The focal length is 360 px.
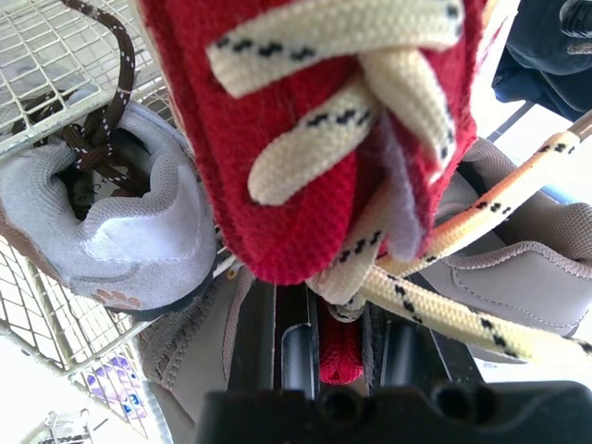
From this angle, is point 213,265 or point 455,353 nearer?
point 455,353

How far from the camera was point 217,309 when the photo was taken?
14.0 cm

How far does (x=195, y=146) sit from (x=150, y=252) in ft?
0.213

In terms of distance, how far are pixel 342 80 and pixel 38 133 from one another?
10.9cm

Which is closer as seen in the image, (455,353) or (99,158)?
(455,353)

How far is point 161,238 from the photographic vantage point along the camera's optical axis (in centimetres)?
11.0

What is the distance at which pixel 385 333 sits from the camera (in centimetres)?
6.9

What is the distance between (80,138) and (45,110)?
21 mm

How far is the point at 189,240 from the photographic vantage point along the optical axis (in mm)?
117

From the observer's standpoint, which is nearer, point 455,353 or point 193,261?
point 455,353

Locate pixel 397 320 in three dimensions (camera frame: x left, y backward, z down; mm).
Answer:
(-19, -67, 18)

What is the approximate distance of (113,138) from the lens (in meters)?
0.123

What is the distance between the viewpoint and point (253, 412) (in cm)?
5.5

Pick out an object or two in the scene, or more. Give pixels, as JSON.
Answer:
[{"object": "cream laces", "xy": [342, 120]}]

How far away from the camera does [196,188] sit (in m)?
0.120

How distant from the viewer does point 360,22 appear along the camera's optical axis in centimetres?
4.6

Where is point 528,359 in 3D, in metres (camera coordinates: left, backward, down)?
(-0.037, -0.057, 0.022)

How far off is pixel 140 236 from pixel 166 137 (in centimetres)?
4.0
